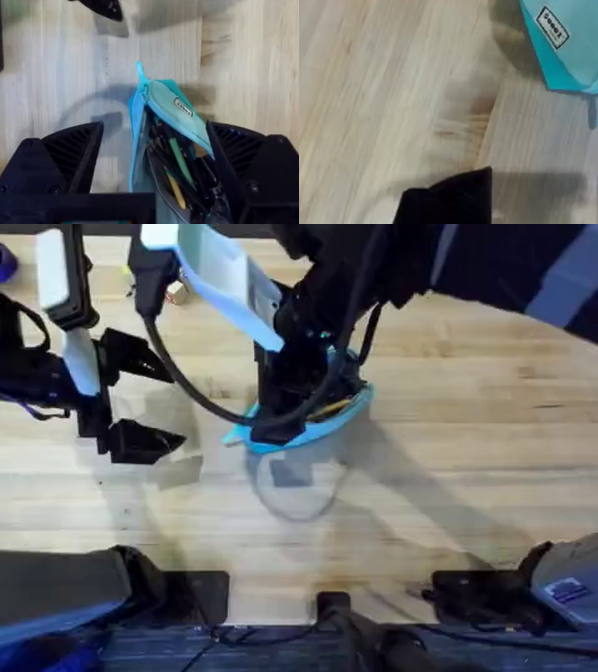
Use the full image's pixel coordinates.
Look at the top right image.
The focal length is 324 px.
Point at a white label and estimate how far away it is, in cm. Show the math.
Pixel: (553, 25)
Edges: (539, 12), (564, 43)
Apparent size = sqrt((564 - 539)^2 + (43 - 12)^2) = 40 px
Actual size: about 3.4 cm
Distance from the camera = focal length * actual size / apparent size = 324 * 3.4 / 40 = 27.5 cm
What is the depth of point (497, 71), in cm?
29.9
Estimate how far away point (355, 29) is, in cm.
30.6
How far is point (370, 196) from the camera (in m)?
0.282
